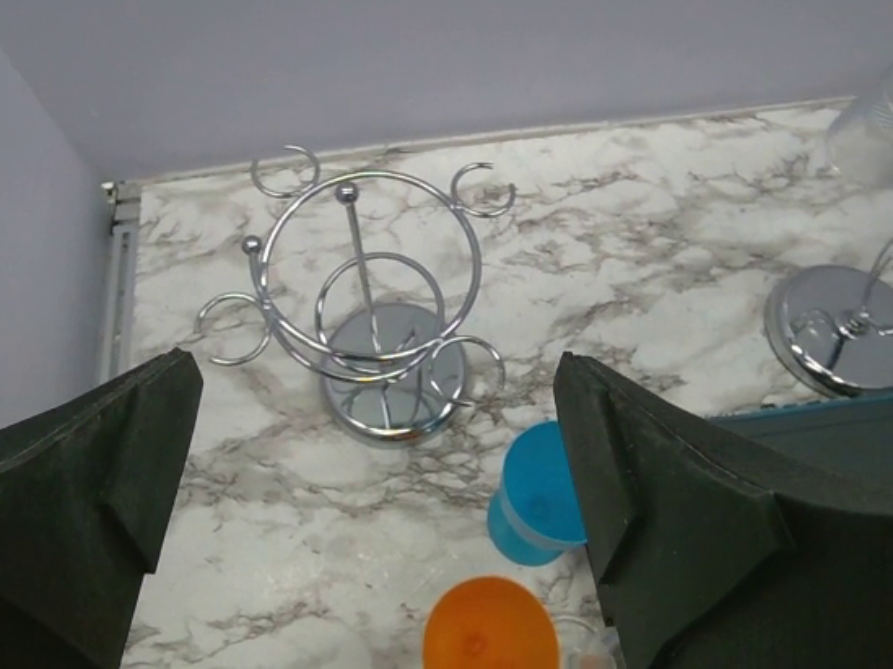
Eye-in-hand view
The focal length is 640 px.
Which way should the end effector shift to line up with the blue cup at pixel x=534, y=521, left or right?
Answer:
right
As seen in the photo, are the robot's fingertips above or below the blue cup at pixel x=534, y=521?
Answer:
above
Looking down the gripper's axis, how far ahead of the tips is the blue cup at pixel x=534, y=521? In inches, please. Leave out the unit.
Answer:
2.7
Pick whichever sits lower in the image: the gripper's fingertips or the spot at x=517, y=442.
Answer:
the spot at x=517, y=442
